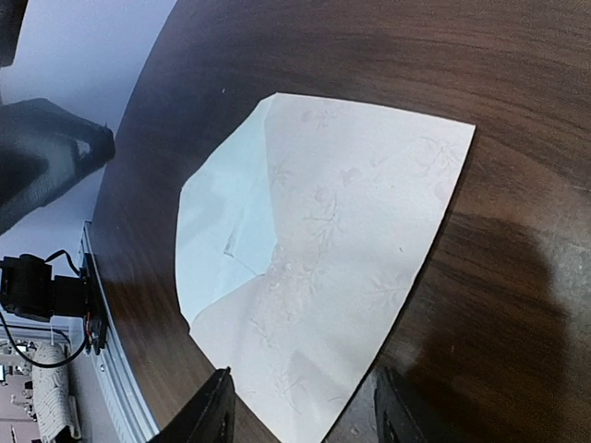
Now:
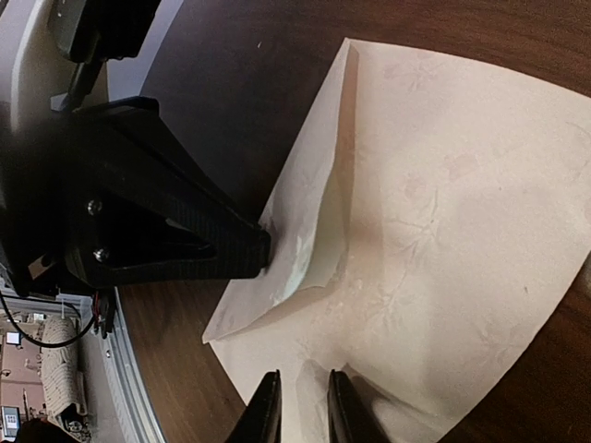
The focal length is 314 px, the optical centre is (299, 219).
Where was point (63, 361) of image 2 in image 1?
[55, 385]
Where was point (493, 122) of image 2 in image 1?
[371, 143]
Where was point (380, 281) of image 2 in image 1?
[306, 260]
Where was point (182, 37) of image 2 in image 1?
[148, 77]
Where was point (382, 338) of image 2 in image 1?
[311, 299]
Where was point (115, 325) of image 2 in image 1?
[108, 340]
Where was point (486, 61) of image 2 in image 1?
[369, 99]
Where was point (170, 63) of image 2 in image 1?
[139, 101]
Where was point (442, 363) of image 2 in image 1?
[351, 309]
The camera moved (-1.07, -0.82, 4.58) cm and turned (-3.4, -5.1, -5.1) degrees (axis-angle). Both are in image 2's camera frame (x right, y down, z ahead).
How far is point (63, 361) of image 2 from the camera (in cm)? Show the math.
Same point in image 1: (55, 385)
Lens distortion: too large to triangulate
Depth by eye ≈ 48.6 cm
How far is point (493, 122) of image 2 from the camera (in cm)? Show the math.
Same point in image 1: (371, 143)
Lens distortion: too large to triangulate
Depth by eye ≈ 7.3 cm
